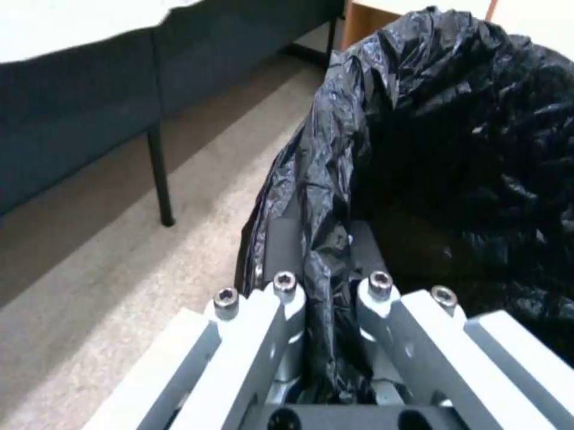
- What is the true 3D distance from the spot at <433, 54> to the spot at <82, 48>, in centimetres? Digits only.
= 39
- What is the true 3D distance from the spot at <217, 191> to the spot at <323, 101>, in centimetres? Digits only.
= 63
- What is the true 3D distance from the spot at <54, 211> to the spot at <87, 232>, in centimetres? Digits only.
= 10
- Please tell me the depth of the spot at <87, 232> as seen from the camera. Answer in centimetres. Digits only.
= 60
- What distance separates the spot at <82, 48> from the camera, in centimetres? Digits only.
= 35
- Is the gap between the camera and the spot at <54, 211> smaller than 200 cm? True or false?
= true
